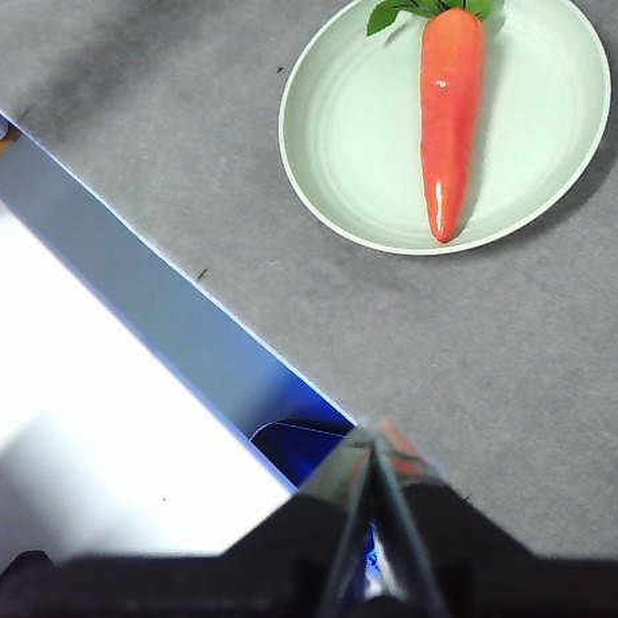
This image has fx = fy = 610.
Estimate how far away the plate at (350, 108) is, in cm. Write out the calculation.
Physical span ~ 19.5 cm
Edges: (279, 127), (603, 127)
Span in the image = 603 - 279 = 324 px
Depth = focal length * physical span / span in the image = 610 * 19.5 / 324 = 36.7 cm
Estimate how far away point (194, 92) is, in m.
0.441
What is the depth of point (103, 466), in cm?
36.5
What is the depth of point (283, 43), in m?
0.436
